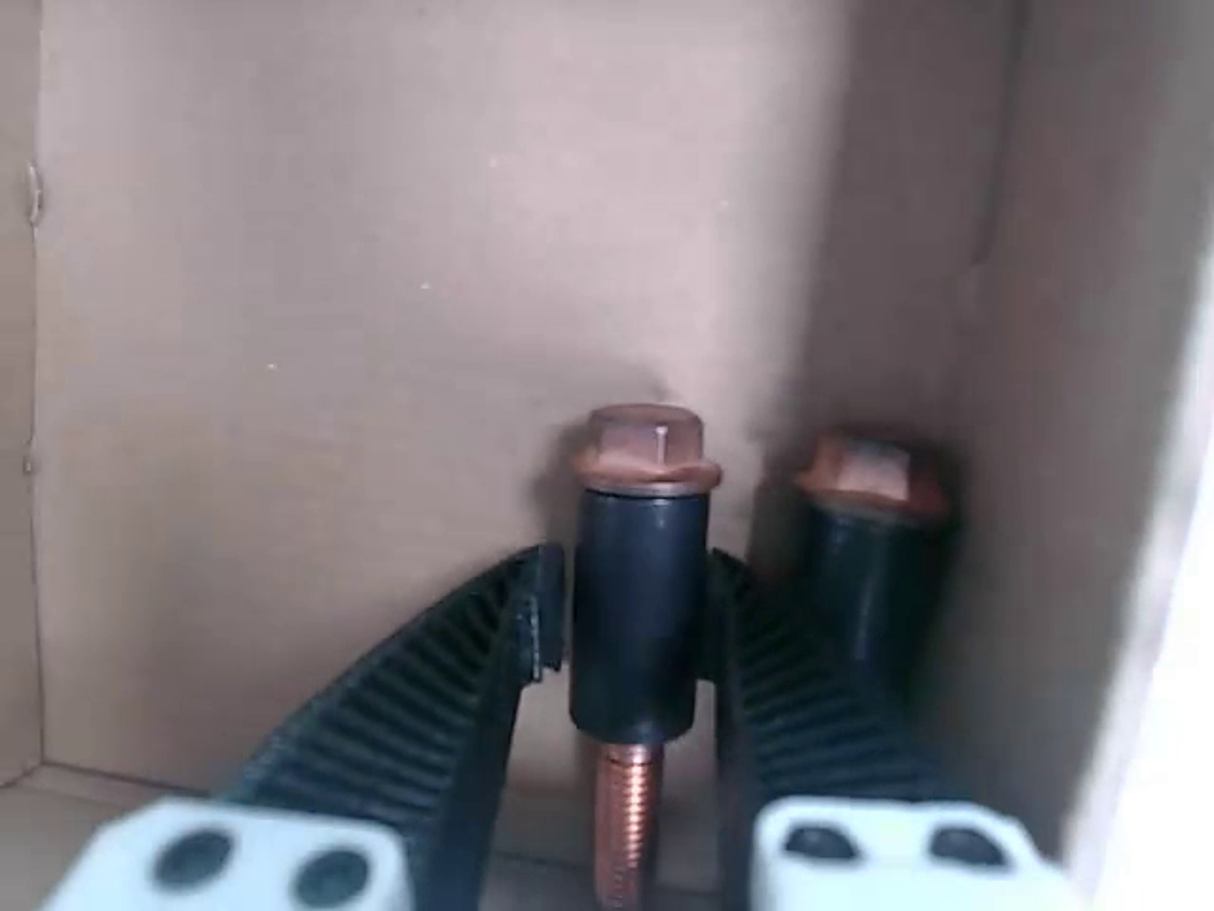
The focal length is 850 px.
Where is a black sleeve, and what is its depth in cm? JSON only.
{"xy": [632, 655], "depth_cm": 11.9}
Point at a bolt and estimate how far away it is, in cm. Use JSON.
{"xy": [643, 448], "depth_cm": 11.4}
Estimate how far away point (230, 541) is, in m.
0.14
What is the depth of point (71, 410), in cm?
13.8
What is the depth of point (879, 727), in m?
0.09
